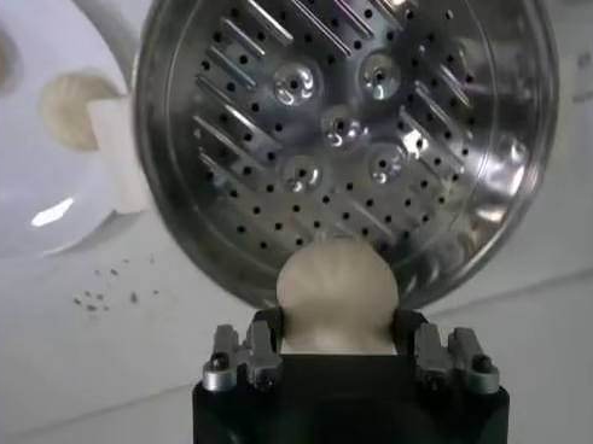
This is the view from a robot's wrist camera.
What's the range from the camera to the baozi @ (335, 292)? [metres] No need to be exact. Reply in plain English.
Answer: The baozi @ (335, 292) lies at roughly 0.22 m from the camera.
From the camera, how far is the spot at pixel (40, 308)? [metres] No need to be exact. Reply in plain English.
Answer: Seen from the camera, the spot at pixel (40, 308) lies at a depth of 0.52 m.
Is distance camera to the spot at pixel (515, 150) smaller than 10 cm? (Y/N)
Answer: N.
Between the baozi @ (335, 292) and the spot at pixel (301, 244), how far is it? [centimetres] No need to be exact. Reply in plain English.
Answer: The spot at pixel (301, 244) and the baozi @ (335, 292) are 14 cm apart.
